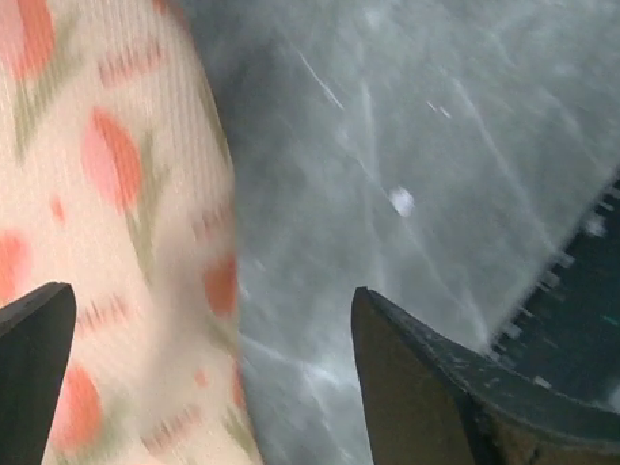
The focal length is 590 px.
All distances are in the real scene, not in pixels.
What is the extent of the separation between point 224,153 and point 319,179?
9.1cm

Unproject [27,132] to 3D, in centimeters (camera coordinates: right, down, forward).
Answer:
(-8.5, -3.0, 16.7)

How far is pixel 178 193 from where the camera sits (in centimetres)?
17.1

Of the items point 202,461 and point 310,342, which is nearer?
point 202,461

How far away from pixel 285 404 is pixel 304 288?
55mm

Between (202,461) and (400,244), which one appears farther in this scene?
(400,244)

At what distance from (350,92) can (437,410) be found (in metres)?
0.191

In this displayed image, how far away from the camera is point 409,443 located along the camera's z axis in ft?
0.338

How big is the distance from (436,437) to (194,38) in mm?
205

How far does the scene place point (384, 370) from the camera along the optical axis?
0.119 meters

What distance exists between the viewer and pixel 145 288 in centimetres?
18.0

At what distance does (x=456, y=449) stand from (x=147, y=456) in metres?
0.138

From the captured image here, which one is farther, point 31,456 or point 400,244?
point 400,244

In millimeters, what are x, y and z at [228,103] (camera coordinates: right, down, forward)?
(-36, -56, 252)

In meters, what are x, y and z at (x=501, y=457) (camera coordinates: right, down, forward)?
(0.021, 0.026, 0.070)

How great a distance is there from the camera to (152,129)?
165 millimetres

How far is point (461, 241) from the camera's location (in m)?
0.274

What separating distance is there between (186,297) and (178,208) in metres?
0.030

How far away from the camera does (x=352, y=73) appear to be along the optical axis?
258 millimetres

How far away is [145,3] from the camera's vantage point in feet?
0.524

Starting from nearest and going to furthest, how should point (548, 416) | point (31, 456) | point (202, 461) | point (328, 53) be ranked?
1. point (548, 416)
2. point (31, 456)
3. point (202, 461)
4. point (328, 53)

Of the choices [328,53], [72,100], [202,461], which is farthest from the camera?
[328,53]

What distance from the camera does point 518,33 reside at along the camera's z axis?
0.267 metres
